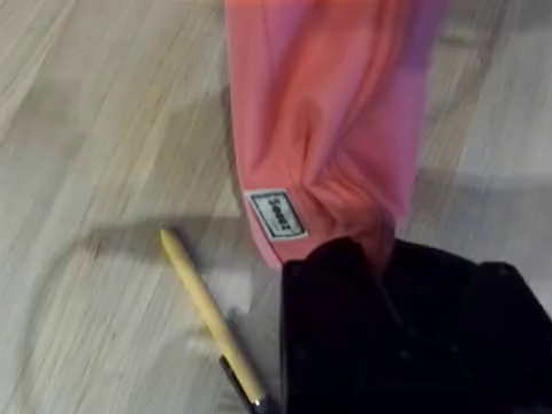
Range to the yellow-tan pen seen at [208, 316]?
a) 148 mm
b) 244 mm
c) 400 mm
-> b
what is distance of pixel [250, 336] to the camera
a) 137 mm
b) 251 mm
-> b
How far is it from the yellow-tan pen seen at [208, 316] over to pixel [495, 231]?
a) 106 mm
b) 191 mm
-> b
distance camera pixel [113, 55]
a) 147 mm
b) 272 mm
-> b
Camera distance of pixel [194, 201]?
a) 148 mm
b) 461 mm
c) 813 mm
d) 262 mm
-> d
